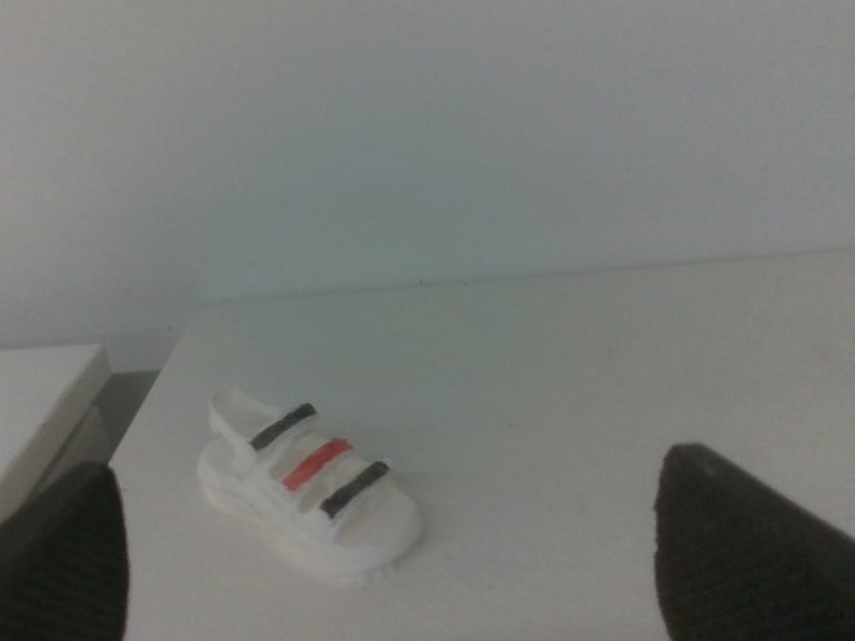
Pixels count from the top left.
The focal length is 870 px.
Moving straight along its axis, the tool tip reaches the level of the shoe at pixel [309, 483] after 226 millimeters.
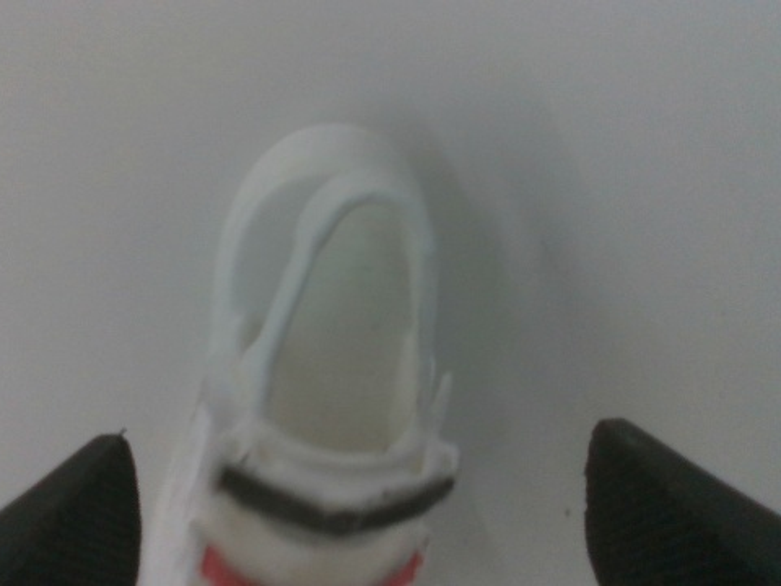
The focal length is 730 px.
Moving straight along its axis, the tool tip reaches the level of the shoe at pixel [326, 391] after 51 millimeters.
